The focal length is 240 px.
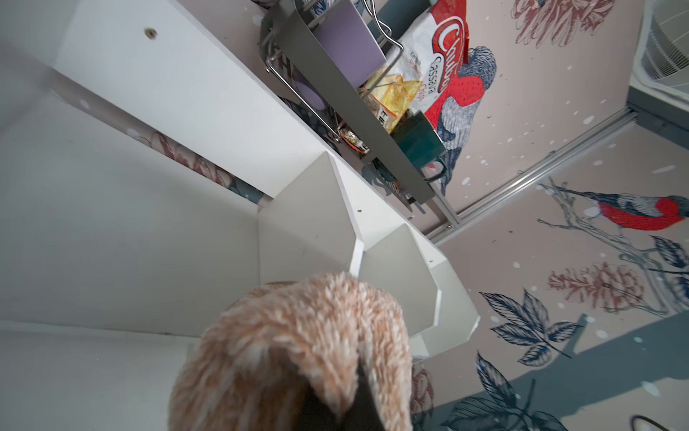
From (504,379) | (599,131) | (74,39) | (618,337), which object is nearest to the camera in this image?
(74,39)

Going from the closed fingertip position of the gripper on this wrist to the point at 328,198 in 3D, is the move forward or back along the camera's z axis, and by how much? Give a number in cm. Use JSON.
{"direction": "forward", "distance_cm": 13.5}

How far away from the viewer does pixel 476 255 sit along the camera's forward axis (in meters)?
0.809

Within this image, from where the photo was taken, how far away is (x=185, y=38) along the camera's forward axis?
0.181m

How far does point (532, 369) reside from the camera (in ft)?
2.029

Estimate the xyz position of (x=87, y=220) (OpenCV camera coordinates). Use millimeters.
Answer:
(-177, 6, 168)

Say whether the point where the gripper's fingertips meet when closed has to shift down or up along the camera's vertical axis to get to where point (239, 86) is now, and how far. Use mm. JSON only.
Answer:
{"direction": "up", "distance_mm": 153}

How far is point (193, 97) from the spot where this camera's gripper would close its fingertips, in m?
0.228

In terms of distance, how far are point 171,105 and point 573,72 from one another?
2.724 feet

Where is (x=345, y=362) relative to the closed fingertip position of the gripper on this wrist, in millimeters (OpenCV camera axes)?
(1, -6, -20)

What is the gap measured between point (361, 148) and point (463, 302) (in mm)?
349

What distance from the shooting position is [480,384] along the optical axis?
67.3 centimetres

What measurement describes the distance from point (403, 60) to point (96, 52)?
34.7 cm

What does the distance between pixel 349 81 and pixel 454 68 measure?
23.9cm

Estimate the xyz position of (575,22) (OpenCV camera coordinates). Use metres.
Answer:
(0.488, -0.366, 0.499)

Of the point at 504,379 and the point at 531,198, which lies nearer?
the point at 504,379

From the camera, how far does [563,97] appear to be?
2.046 feet

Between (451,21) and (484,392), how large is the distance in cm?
82.0

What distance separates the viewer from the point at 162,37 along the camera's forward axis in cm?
17.9

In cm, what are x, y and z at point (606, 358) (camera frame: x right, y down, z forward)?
(60.7, 31.6, 55.0)

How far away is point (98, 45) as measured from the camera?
174 millimetres

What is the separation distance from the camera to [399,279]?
0.381 metres

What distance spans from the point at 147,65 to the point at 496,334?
0.899 meters

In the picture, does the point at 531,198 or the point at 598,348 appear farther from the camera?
the point at 531,198

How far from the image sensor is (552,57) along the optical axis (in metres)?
0.543

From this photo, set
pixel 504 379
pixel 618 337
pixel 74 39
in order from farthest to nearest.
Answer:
pixel 504 379 → pixel 618 337 → pixel 74 39

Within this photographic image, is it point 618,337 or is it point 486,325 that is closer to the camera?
point 618,337
